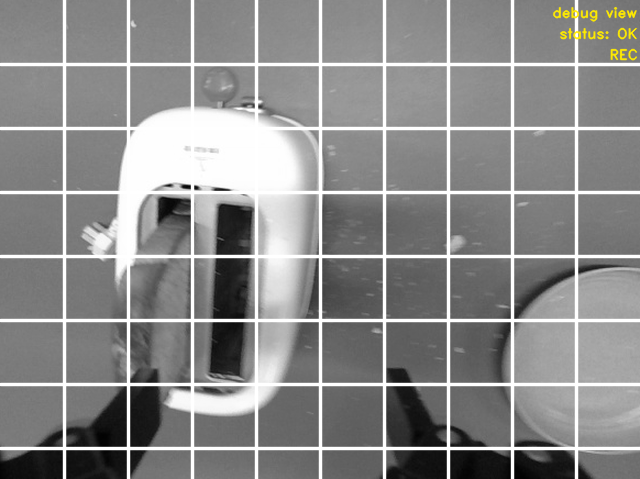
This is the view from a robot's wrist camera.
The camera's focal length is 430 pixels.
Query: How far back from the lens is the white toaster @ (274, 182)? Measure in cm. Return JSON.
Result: {"result_cm": 27.5}
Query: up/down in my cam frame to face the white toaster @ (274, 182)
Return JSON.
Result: {"result": "up"}
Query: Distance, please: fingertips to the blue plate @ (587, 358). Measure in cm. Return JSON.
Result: {"result_cm": 41.5}
